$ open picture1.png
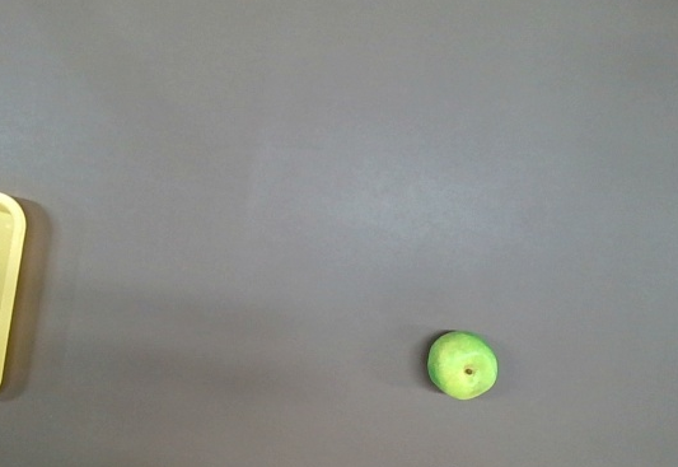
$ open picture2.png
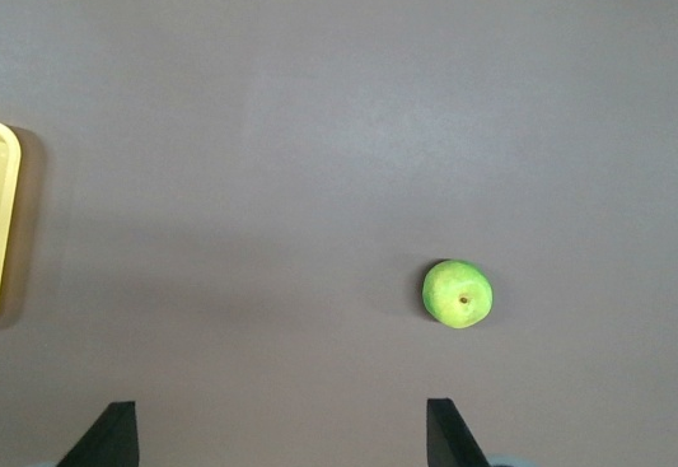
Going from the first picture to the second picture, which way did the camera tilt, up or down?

down

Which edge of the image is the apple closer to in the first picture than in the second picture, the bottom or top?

bottom

